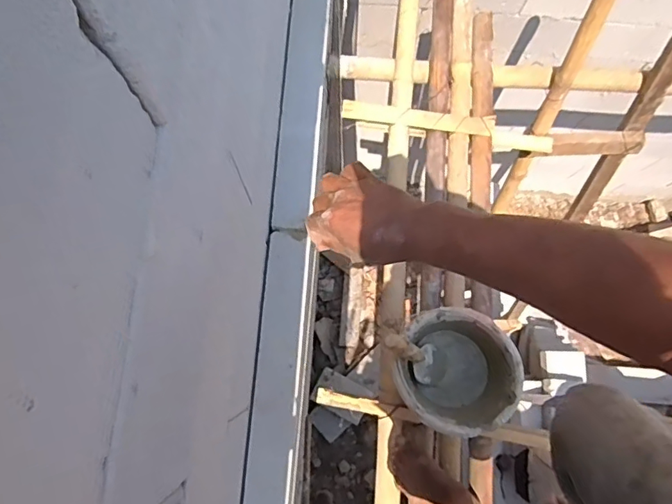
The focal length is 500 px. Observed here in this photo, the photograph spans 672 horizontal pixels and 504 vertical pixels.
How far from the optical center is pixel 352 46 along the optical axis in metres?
2.00

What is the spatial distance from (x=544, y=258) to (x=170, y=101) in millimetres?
272

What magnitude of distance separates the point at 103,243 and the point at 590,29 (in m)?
1.41

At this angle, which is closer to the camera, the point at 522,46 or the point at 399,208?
the point at 399,208

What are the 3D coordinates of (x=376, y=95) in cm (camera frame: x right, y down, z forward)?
(18.9, -73.7, 238.0)

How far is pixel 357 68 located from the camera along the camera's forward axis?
1.46 metres

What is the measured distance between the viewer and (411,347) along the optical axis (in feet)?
3.45

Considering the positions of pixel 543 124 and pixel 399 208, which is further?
pixel 543 124

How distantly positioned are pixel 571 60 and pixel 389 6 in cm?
74.1

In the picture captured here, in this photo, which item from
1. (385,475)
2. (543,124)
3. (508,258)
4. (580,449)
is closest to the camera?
(508,258)

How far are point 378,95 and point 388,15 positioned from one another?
53.9 cm

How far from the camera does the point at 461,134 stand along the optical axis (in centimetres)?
135.9

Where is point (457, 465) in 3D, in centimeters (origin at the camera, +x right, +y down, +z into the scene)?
(28.9, 50.6, 120.4)

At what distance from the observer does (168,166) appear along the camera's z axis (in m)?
0.33

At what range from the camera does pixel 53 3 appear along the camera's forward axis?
0.614ft

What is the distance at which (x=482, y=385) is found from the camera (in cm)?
117.7

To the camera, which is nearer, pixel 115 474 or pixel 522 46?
pixel 115 474

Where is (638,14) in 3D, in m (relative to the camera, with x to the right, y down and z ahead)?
(1.085, -0.851, 1.818)

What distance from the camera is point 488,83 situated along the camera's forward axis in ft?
4.55

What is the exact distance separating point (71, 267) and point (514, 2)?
75.63 inches

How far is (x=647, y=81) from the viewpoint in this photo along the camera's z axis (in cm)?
147.7

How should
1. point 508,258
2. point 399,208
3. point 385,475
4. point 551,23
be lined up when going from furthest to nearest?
1. point 551,23
2. point 385,475
3. point 399,208
4. point 508,258

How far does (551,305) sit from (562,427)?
0.41 metres
